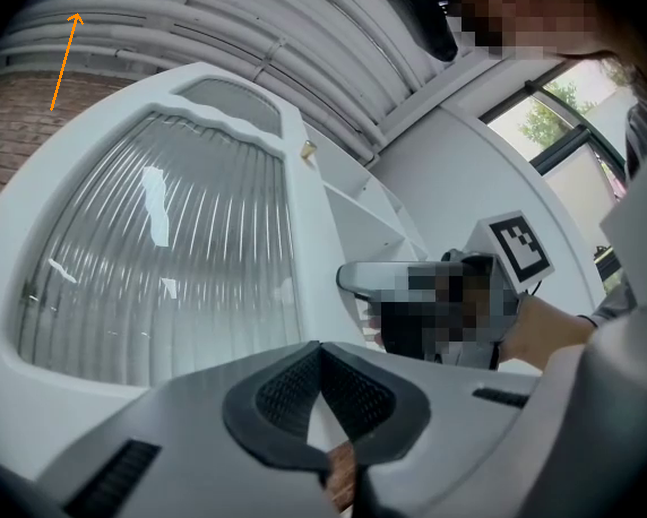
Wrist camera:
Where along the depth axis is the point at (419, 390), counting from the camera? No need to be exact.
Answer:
2 inches
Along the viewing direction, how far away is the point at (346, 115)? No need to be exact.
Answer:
37 inches
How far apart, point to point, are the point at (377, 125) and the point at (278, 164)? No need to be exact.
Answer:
68 inches
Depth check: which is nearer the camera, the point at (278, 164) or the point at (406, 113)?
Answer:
the point at (278, 164)
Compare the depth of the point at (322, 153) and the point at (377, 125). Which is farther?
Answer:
the point at (377, 125)
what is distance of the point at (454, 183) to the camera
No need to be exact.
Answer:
38 inches
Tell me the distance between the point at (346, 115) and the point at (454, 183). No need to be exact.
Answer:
34 inches
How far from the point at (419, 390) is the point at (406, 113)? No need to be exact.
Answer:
73 inches
